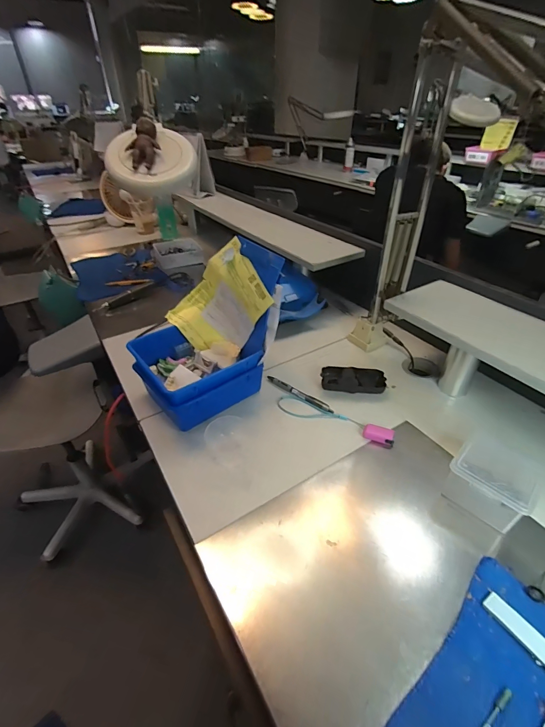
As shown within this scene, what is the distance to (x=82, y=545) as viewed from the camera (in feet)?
4.07

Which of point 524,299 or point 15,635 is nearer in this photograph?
point 524,299

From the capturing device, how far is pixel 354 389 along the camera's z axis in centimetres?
61.0

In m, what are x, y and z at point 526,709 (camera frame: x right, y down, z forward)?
(0.215, 0.293, 0.297)

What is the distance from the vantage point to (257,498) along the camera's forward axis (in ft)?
1.52

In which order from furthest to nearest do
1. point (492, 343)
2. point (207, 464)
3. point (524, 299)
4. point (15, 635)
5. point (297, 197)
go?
1. point (297, 197)
2. point (15, 635)
3. point (492, 343)
4. point (524, 299)
5. point (207, 464)

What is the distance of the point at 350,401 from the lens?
0.60m

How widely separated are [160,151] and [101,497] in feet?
3.84

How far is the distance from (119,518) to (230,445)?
999 mm

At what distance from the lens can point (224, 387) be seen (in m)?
0.55

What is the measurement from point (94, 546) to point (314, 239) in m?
1.40

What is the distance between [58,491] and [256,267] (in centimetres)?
136.3

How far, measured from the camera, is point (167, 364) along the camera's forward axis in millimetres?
602

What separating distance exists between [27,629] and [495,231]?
2309 mm

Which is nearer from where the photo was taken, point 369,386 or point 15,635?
point 369,386

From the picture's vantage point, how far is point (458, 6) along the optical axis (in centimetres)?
37.8

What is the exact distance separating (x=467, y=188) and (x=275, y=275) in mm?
2108

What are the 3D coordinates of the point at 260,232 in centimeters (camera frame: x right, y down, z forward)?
(-4.7, -52.2, 139.0)

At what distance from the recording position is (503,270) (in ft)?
5.22

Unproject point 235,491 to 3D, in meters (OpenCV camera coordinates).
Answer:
(-0.050, 0.173, 0.473)

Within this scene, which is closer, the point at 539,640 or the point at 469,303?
the point at 539,640

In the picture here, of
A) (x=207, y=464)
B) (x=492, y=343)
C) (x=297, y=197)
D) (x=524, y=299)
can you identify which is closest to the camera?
(x=207, y=464)

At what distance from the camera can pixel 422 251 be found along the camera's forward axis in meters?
1.69
